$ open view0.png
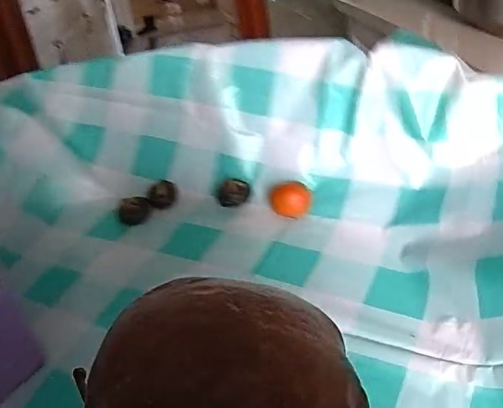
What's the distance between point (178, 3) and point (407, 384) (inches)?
220.0 inches.

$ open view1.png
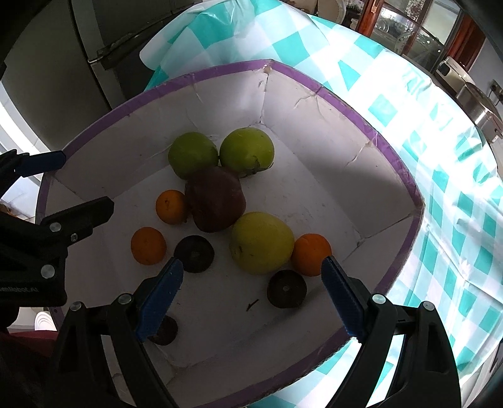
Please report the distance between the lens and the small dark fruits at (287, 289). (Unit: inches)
7.0 inches.

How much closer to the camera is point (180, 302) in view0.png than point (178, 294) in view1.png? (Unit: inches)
4.0 inches.

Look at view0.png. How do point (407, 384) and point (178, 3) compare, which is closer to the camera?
Point (407, 384).

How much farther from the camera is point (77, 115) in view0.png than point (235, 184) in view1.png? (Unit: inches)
16.7 inches.

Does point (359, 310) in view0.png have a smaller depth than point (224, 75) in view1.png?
No.

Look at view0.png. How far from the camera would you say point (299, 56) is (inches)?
19.8 inches.

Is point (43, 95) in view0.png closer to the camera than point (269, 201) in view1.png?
No.

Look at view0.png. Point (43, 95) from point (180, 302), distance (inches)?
24.9 inches.

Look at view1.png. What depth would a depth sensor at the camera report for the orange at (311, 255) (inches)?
7.1 inches.

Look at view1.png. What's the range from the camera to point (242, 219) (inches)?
7.1 inches.

